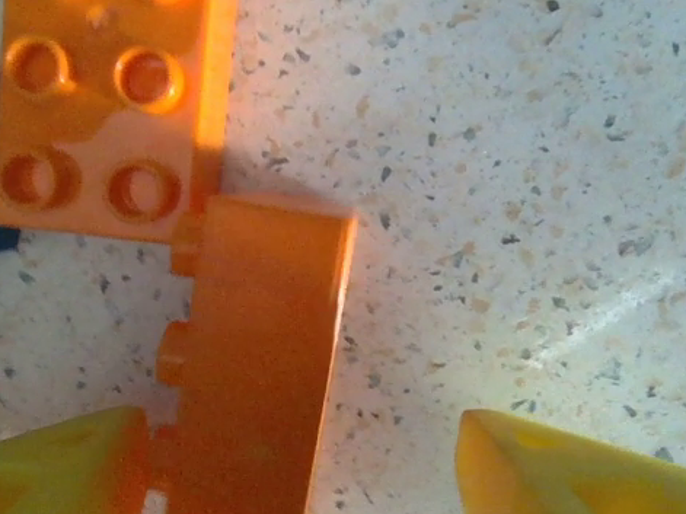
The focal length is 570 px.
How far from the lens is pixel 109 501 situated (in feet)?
0.237

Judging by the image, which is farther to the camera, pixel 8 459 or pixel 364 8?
pixel 364 8

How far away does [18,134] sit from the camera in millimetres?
80

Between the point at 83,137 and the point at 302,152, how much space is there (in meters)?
0.037

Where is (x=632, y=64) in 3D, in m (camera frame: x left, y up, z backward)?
(-0.049, 0.033, -0.099)

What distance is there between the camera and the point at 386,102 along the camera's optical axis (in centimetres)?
9.9

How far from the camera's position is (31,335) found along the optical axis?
0.341 feet

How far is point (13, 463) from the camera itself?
0.226 ft

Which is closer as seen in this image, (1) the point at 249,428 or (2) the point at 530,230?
(1) the point at 249,428

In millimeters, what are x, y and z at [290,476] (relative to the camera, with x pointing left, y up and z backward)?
(7, -30, -79)

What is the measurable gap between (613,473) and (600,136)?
0.184 ft

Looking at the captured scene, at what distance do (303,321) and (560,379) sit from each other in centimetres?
5.7

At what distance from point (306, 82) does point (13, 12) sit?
47 millimetres

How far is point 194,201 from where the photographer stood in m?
0.084

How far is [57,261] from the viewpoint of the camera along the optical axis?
10.2 centimetres

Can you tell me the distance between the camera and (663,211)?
0.103 metres

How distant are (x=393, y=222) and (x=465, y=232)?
0.013m

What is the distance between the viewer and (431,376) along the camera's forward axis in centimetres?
10.6

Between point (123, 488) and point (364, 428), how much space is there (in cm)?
4.6

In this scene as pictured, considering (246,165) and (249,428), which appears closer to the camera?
(249,428)

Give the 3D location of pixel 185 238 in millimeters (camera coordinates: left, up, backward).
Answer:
(22, 3, -79)
